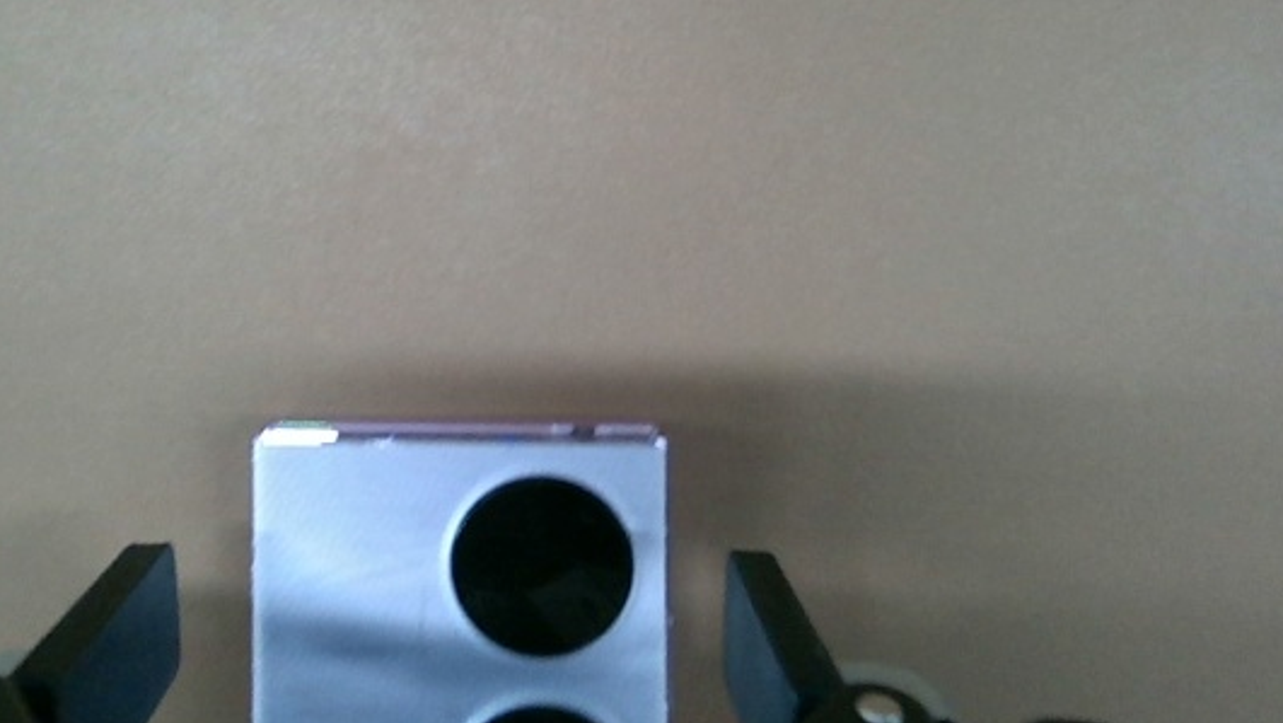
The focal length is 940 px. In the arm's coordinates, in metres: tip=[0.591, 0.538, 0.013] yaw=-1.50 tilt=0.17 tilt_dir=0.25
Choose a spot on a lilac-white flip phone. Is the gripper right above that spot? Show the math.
Lilac-white flip phone: at (349, 620)
Spot straight below the gripper: (459, 574)
Offset right in the image ≈ -0.017 m
Offset up in the image ≈ -0.003 m
Image right, in the arm's axes = (cos(yaw), sin(yaw)) = (cos(-1.50), sin(-1.50)) = (0.071, -0.997)
Image up, in the arm's axes = (-sin(yaw), cos(yaw)) = (0.997, 0.071)
Move = offset right × image right + offset up × image up = -0.017 × (0.071, -0.997) + (-0.003) × (0.997, 0.071) = (-0.004, 0.017) m
New position = tip + move = (0.591, 0.538) + (-0.004, 0.017) = (0.587, 0.555) m
Length of the move = √((-0.004)² + 0.017²) = 0.017 m
Lined up (within 0.02 m)? 0.017 < 0.02, so yes
